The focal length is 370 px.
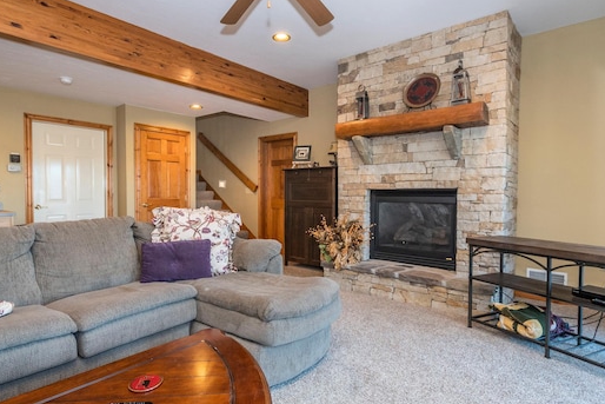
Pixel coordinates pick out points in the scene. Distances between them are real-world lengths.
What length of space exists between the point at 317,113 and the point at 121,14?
2.96 metres

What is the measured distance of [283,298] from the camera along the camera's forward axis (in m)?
2.08

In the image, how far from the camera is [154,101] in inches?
204

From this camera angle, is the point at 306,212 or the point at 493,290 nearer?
the point at 493,290

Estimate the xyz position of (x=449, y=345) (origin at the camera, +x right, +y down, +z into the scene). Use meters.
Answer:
(1.03, 1.01, 2.61)

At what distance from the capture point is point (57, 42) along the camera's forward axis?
286 cm

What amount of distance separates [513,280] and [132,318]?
2685 millimetres

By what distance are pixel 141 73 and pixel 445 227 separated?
3402mm

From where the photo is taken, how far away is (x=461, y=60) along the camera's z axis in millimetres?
3534

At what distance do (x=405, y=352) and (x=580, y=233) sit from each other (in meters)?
2.28

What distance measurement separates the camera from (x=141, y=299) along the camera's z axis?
7.11 ft

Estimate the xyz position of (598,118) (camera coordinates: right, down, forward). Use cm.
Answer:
(268, -76, 339)

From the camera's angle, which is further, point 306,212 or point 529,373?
point 306,212

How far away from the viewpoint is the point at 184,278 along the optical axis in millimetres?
2676

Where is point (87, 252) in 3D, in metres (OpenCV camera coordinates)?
(-1.51, 0.36, 2.55)

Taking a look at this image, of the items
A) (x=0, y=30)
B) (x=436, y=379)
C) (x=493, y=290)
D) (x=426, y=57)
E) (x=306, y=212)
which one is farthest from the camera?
(x=306, y=212)

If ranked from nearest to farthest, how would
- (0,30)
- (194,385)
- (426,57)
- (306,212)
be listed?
1. (194,385)
2. (0,30)
3. (426,57)
4. (306,212)

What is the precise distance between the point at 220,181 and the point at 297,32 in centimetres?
401

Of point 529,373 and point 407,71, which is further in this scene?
point 407,71

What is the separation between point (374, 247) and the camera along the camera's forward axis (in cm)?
438

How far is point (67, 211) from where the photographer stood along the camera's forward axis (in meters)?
5.13

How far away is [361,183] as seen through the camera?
14.1 feet

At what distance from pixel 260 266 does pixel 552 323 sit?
2.18 m
